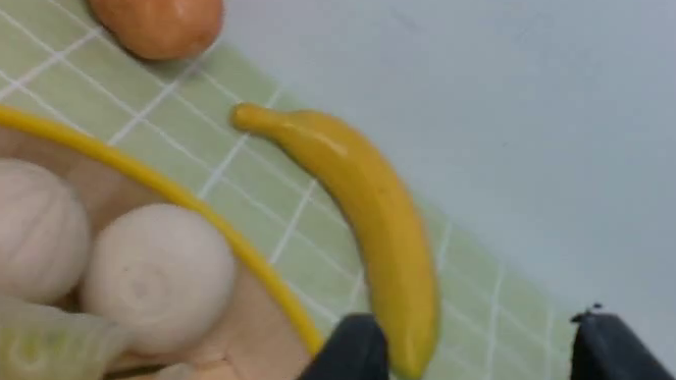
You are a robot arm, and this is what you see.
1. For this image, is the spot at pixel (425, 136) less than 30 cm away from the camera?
No
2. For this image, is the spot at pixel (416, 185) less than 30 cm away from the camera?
No
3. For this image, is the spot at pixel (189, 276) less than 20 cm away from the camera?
No
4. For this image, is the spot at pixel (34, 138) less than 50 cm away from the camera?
Yes
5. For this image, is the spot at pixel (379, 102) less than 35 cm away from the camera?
No
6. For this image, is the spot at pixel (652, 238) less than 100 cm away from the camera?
Yes
